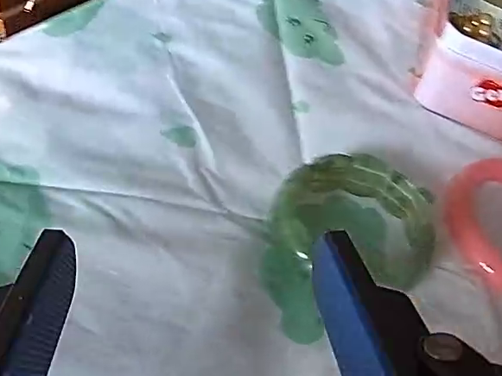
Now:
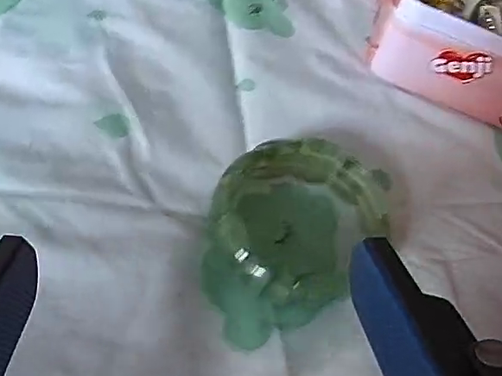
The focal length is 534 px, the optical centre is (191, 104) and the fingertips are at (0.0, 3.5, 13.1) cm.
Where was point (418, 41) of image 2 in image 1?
[459, 71]
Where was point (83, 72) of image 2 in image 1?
[151, 88]
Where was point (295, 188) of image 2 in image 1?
[346, 201]
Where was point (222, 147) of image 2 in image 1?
[281, 160]
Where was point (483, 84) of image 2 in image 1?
out of view
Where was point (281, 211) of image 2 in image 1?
[333, 220]
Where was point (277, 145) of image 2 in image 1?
[331, 159]
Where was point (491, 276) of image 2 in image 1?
out of view
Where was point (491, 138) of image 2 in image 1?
out of view
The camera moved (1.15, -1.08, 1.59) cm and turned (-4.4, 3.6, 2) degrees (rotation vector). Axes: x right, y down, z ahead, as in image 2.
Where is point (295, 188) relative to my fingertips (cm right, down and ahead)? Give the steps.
Match in image 1: (346, 201)
Lens distortion: small
With the camera's turn undone = (346, 201) rotated by (4.4, -3.6, -2) degrees = (311, 153)
Shift in y = 153 - 188 = -35 px
Pixels from centre = 153 - 104 = 49 px
Depth = (focal length · move down - pixels from centre · move ahead) / shift = (534 · (-1.08) - 49 · 1.59) / (-35) = (-576.72 - 77.91) / (-35) = -654.63 / (-35) = 18.7 cm
Right of the camera = (x - centre x) · depth / focal length = (295 - 191) · 18.7 / 534 = 3.6 cm
Down from the camera = (y - centre y) · depth / focal length = (188 - 104) · 18.7 / 534 = 2.9 cm
Offset = (right, down, depth) - fingertips = (3.6, 2.9, 18.7) - (0.0, 3.5, 13.1) = (3.6, -0.6, 5.6) cm
Would closing now pinch that exact spot? no
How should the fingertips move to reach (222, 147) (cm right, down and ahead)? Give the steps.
Match in image 1: (281, 160)
Lens distortion: small
With the camera's turn undone = (281, 160) rotated by (4.4, -3.6, -2) degrees = (248, 116)
Shift in y = 116 - 147 = -31 px
Pixels from centre = 116 - 104 = 12 px
Depth = (focal length · move down - pixels from centre · move ahead) / shift = (534 · (-1.08) - 12 · 1.59) / (-31) = (-576.72 - 19.08) / (-31) = -595.8 / (-31) = 19.2 cm
Right of the camera = (x - centre x) · depth / focal length = (222 - 191) · 19.2 / 534 = 1.1 cm
Down from the camera = (y - centre y) · depth / focal length = (147 - 104) · 19.2 / 534 = 1.5 cm
Offset = (right, down, depth) - fingertips = (1.1, 1.5, 19.2) - (0.0, 3.5, 13.1) = (1.1, -2.0, 6.1) cm
Would closing now pinch that exact spot? no
